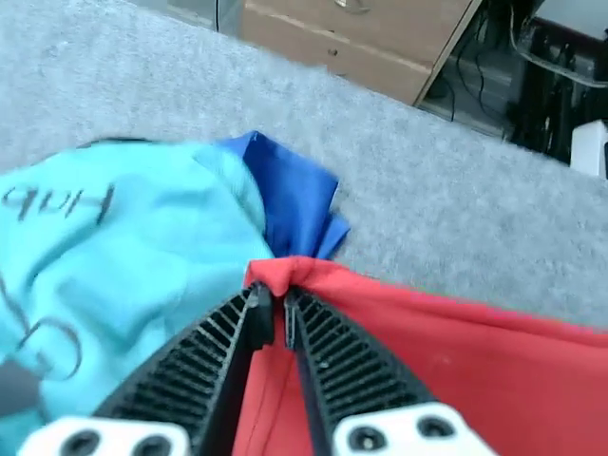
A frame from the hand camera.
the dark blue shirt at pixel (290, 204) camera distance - 27.9 centimeters
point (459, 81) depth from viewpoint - 121.7 centimeters
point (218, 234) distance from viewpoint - 21.4 centimeters
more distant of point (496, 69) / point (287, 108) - point (496, 69)
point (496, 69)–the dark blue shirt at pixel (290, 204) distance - 120.0 centimeters
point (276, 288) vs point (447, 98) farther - point (447, 98)
